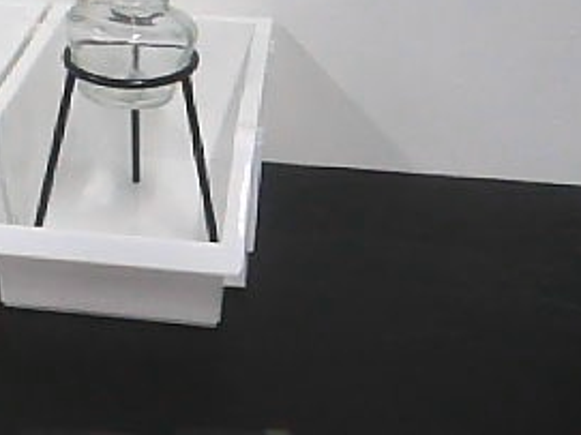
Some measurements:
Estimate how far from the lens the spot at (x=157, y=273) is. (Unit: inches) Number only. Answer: 23.1
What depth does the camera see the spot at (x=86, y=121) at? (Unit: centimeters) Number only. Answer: 70.0
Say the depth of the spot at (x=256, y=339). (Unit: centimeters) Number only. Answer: 60.9
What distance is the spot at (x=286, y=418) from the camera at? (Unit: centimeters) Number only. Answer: 55.4
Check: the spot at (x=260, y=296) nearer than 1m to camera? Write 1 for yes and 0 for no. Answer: 1
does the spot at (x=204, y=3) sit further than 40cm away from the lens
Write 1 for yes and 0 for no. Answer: 1
